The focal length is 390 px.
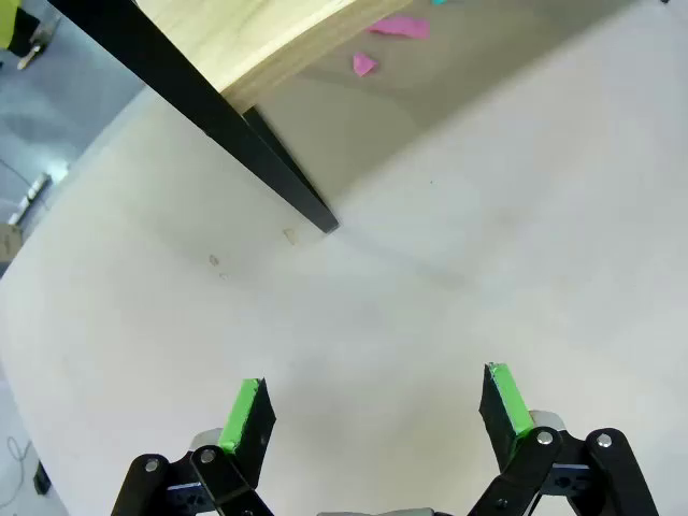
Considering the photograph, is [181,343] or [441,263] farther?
[181,343]

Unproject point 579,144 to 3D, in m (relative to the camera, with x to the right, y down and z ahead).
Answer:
(0.160, -0.083, 0.228)

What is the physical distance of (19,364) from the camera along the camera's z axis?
300 millimetres

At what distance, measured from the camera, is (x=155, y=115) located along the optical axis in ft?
0.979

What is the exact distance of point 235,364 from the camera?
253 mm

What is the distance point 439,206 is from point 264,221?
0.117 m

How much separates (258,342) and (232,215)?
9.1 cm

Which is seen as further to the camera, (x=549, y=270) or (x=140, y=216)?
(x=140, y=216)

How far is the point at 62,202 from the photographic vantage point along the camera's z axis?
31.1cm

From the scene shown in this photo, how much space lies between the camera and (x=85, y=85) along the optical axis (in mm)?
1518

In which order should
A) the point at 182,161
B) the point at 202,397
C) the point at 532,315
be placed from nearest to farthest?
the point at 532,315 → the point at 202,397 → the point at 182,161

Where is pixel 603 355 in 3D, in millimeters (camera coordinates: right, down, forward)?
(164, 58, 209)

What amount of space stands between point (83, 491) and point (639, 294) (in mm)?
495

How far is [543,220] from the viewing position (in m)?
0.228

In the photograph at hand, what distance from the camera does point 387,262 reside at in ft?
0.799

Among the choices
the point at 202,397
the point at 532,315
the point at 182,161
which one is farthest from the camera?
the point at 182,161

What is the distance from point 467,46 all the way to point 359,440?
0.288 meters

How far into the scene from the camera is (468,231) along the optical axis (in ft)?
0.775

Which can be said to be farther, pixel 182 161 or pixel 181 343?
pixel 182 161

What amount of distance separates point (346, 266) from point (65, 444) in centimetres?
32.4

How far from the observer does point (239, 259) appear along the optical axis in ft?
0.861

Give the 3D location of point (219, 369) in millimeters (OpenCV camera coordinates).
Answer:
(-89, 73, 255)

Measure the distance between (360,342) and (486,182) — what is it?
0.427 feet
